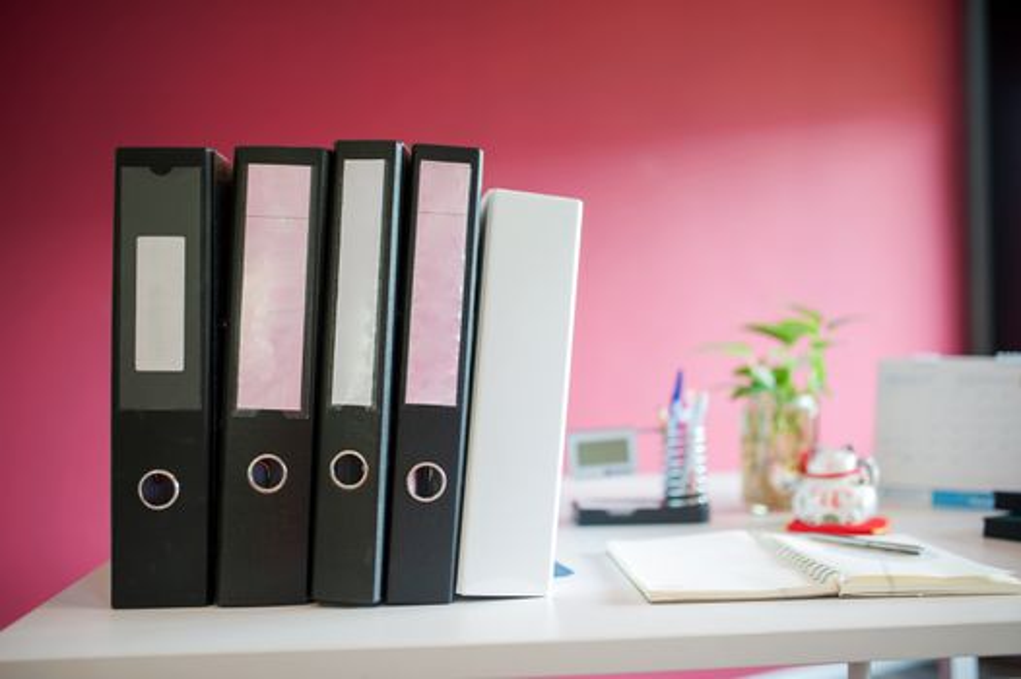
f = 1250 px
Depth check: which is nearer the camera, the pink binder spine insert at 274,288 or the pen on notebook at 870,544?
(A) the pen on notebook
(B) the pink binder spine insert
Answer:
B
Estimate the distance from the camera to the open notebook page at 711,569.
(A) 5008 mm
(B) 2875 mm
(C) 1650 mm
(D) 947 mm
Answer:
D
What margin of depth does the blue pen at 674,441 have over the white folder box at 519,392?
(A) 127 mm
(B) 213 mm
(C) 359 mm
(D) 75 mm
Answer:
C
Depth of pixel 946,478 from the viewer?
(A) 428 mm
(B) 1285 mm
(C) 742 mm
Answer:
B
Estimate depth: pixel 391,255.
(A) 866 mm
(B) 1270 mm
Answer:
A
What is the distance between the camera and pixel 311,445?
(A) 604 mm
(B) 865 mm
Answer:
B
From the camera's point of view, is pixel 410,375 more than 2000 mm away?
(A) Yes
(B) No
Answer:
B
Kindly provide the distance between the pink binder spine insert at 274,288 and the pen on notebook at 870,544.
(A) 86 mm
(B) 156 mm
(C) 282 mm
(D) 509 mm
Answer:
D
